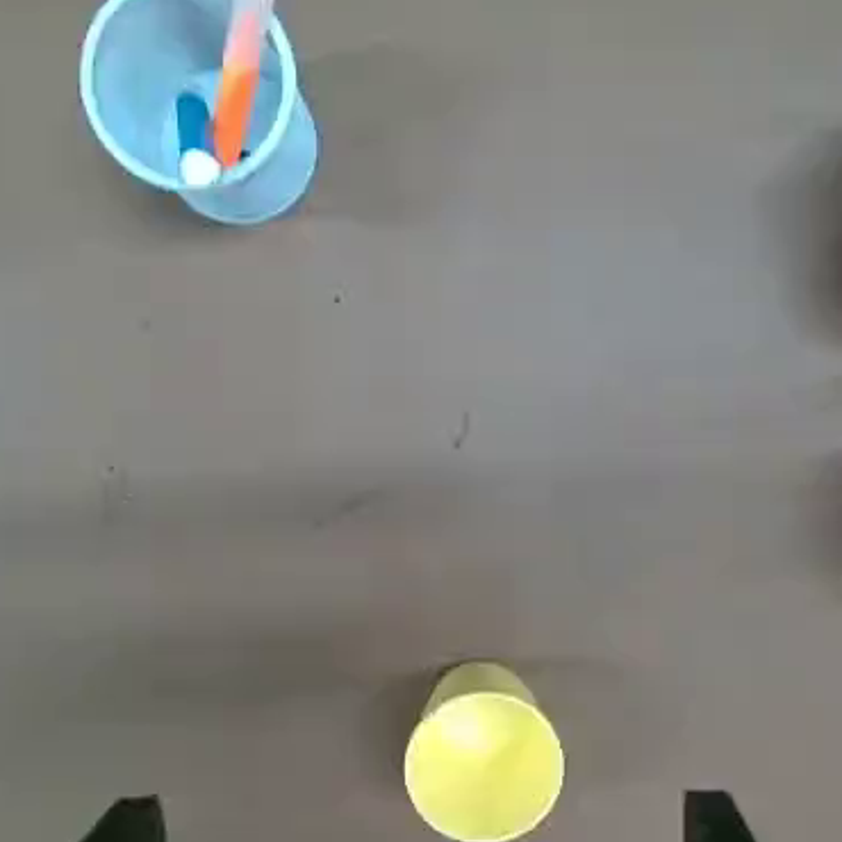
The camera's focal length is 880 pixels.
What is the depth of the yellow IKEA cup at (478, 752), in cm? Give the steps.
Actual size ≈ 7.7 cm
Opposite edges: (417, 722), (558, 792)
Apparent size = √((558 − 417)² + (792 − 722)²) = 157 px
Distance = focal length × actual size / apparent size = 880 × 7.7 / 157 = 43.2 cm
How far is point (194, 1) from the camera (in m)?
0.37
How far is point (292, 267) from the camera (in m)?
0.47
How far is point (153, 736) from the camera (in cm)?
49.9
